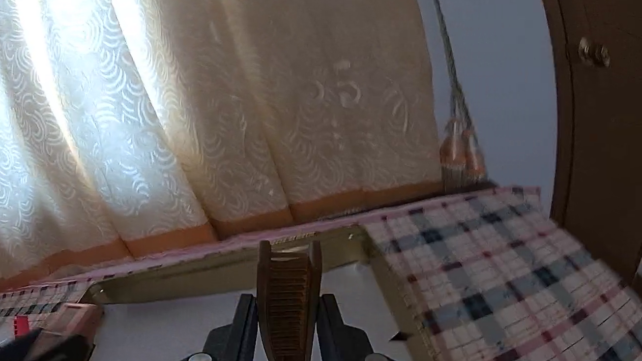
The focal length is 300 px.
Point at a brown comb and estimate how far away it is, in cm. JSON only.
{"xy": [289, 312], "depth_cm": 10.6}
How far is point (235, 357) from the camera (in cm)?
8.1
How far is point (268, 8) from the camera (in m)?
0.248
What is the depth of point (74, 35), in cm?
23.7
